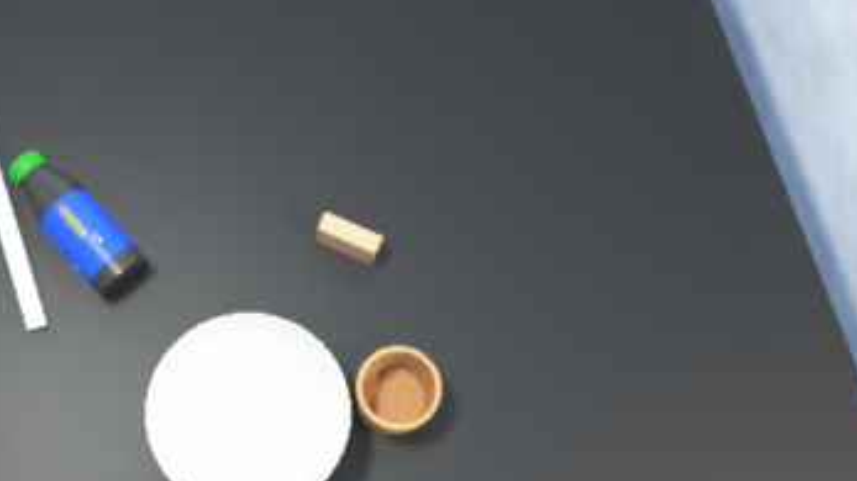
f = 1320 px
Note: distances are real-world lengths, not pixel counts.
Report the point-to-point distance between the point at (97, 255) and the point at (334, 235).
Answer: 18.8 centimeters
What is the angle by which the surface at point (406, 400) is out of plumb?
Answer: 89 degrees
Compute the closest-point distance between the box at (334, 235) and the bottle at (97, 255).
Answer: 13.7 centimeters
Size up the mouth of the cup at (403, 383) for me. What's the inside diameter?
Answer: 5.8 centimeters
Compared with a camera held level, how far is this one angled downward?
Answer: 71 degrees
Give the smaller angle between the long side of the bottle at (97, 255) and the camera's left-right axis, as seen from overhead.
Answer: 47 degrees
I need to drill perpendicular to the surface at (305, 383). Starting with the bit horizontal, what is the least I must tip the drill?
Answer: 40 degrees
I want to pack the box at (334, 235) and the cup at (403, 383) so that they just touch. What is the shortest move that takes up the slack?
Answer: 8.2 centimeters
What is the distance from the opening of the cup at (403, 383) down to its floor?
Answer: 4.7 centimeters
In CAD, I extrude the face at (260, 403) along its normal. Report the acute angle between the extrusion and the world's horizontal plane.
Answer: 90 degrees
